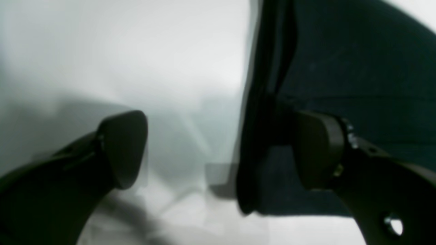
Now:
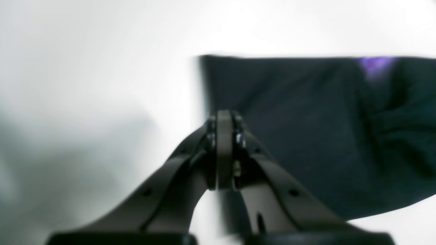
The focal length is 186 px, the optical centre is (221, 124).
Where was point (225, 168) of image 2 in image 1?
moved
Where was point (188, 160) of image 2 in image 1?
on the gripper
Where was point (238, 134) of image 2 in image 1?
on the gripper
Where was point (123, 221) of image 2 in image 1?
on the gripper
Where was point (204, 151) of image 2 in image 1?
on the gripper
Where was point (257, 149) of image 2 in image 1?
on the gripper
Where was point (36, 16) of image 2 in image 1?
out of view
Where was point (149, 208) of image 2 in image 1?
on the gripper
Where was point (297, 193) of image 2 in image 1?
on the gripper
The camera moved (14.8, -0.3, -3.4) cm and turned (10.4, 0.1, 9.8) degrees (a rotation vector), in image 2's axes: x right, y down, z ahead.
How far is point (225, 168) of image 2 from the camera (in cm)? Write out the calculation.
In image 1: it moved, so can't triangulate
Estimated depth ≈ 9.9 cm
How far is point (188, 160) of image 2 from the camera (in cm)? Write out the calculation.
In image 1: it moves with the camera, so can't triangulate
Estimated depth ≈ 8.0 cm
